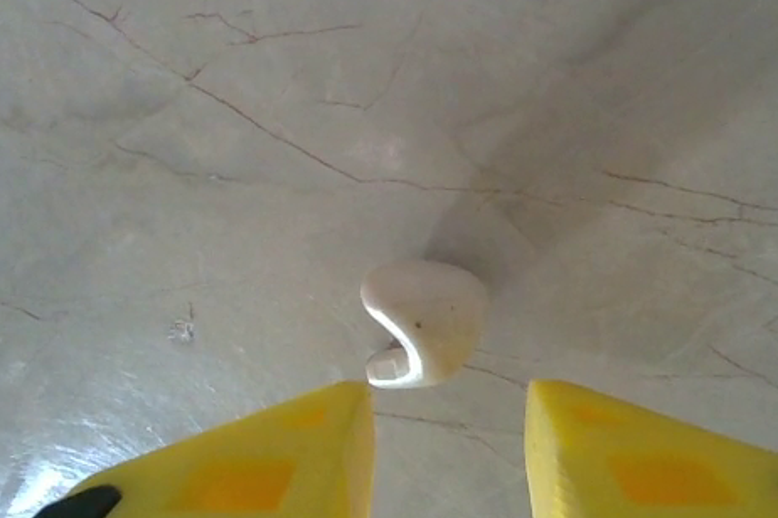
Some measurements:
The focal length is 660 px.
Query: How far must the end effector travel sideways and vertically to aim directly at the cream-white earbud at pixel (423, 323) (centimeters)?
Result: Left 0.3 cm; up 1.0 cm.
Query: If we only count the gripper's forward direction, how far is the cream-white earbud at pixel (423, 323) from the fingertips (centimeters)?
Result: 0.7 cm.
